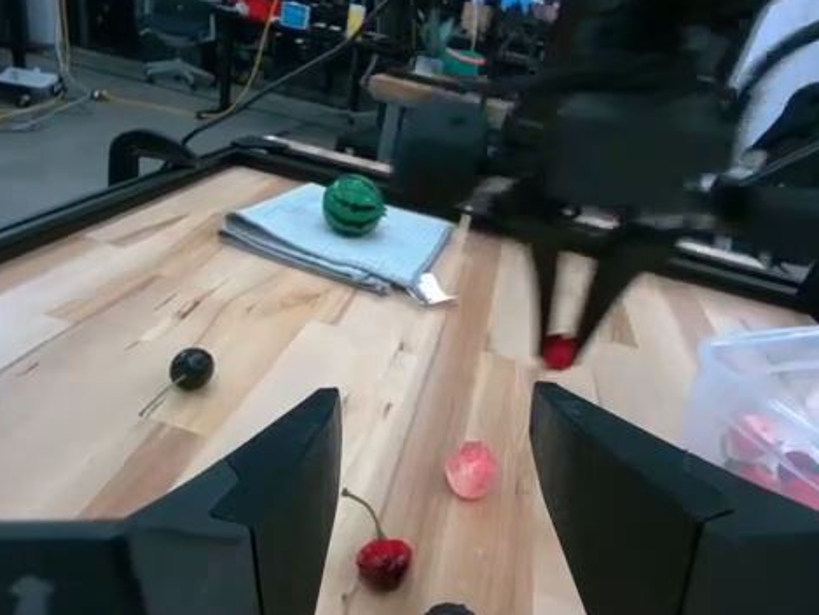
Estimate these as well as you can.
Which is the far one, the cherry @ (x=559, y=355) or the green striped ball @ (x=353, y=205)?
the green striped ball

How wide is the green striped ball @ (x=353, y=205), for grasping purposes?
around 6.2 cm

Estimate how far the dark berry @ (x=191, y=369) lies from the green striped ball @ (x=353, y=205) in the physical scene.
around 27.3 cm

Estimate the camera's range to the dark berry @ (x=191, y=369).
around 32.6 cm

